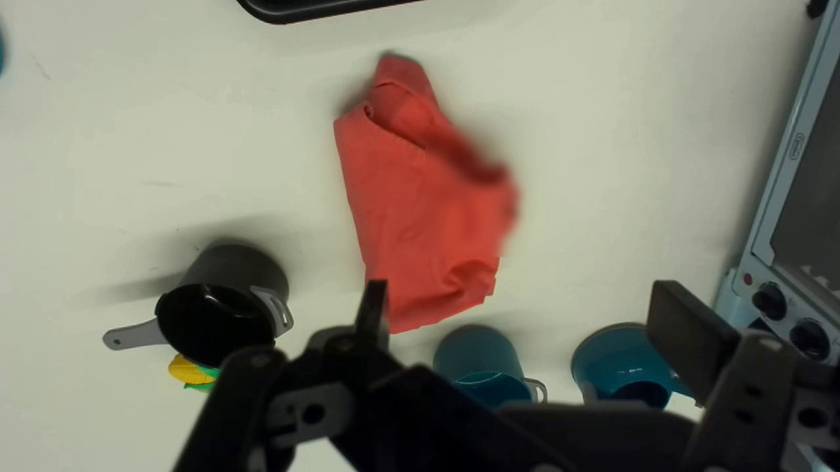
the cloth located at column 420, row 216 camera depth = 16.8 inches
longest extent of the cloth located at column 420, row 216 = 9.6 inches
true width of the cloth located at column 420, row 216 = 5.9 inches
